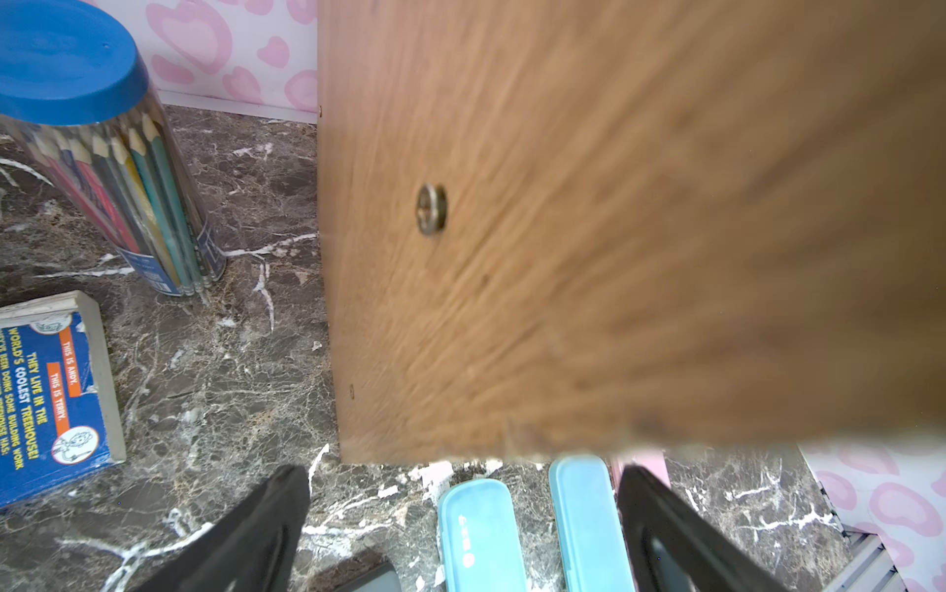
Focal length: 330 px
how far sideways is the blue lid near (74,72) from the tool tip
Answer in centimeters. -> Left by 18.2cm
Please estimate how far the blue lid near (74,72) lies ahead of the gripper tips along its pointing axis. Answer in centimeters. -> About 12.0cm
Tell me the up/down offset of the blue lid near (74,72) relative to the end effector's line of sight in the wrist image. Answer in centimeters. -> Up by 10.6cm
